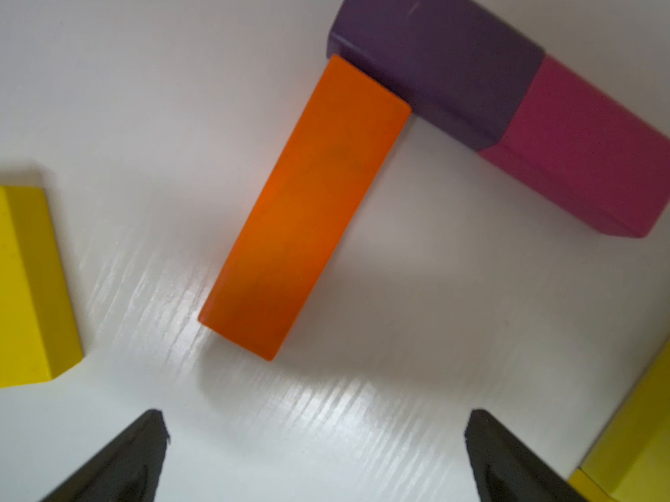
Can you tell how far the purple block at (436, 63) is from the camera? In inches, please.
3.5 in

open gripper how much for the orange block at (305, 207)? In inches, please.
1.1 in

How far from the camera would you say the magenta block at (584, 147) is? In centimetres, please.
9.6 cm

